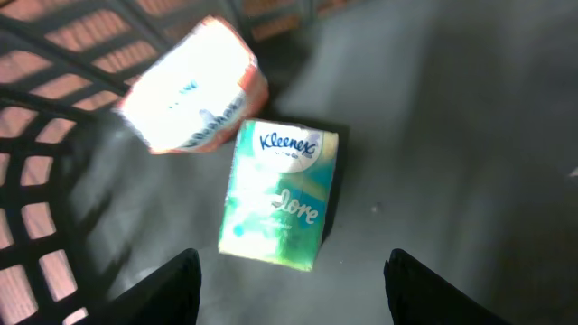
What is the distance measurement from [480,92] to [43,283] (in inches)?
10.60

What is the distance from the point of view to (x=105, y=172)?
0.602 ft

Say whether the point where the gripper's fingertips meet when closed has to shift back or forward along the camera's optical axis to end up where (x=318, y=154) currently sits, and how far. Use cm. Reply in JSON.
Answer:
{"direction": "forward", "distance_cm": 5.4}

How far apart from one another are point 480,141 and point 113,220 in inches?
9.21

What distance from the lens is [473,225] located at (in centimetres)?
17.8

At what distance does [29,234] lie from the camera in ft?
0.502

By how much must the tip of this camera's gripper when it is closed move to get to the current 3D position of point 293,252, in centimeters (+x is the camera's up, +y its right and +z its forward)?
(-1.3, 0.2, 5.7)

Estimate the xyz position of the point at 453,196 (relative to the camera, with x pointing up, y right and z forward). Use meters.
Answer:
(-0.021, 0.100, 0.179)

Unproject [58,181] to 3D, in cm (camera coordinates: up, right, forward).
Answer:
(-1.1, -13.9, 17.3)

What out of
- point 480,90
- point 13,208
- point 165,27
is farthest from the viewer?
point 480,90

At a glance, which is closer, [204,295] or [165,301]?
[165,301]

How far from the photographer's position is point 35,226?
15.7 cm

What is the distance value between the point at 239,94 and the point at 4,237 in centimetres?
13.8

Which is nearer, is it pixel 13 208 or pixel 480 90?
pixel 13 208

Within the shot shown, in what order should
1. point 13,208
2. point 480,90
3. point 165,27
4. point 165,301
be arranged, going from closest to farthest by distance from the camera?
point 165,301 < point 165,27 < point 13,208 < point 480,90

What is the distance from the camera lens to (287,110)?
18.4 centimetres

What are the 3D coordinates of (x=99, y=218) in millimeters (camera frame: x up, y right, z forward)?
(-35, -121, 183)

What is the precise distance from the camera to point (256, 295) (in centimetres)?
18.2

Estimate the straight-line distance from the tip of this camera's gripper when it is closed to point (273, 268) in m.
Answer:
0.093

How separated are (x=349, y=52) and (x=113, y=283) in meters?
0.206

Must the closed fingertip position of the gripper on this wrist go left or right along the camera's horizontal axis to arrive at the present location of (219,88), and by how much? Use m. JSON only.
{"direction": "left", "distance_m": 0.026}

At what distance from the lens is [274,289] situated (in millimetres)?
182

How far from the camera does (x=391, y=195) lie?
0.181 metres

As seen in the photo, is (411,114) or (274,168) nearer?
(274,168)

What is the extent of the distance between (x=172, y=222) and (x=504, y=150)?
0.690ft

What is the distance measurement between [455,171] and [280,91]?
119 millimetres

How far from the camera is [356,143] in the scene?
0.598ft
